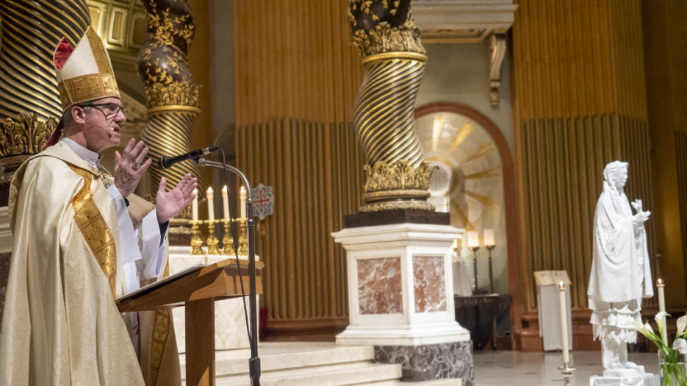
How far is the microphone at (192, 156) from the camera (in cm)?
313.7
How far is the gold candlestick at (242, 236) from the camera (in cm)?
637.1
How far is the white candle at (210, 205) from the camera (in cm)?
619.9
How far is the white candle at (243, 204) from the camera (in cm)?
607.4
